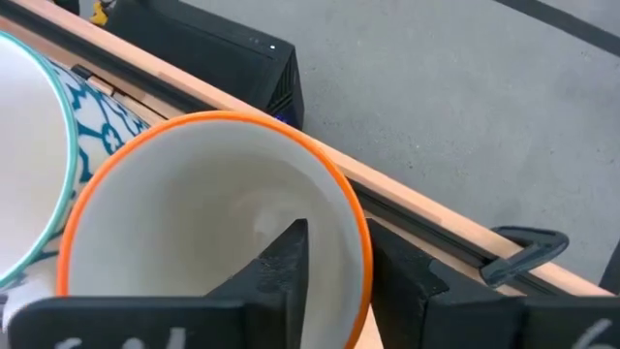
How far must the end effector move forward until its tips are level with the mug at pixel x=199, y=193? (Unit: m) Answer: 0.020 meters
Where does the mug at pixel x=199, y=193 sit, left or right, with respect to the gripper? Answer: left
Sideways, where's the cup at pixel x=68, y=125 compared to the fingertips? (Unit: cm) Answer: left: 7.9 centimeters
